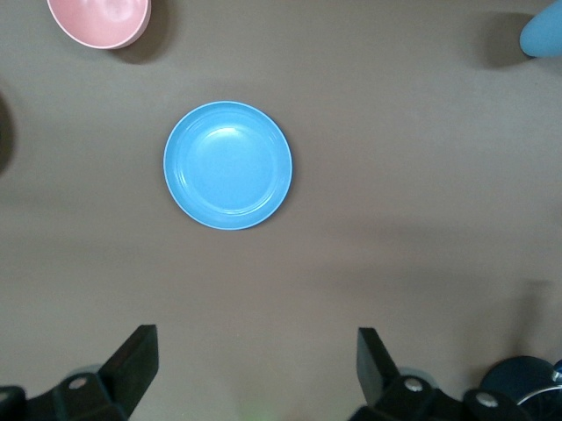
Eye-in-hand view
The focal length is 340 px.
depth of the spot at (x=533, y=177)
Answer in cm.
54.5
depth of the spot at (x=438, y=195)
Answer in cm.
55.2
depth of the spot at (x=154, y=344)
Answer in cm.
14.7
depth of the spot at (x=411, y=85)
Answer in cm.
51.7
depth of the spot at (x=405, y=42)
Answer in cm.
50.4
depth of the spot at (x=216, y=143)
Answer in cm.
53.5
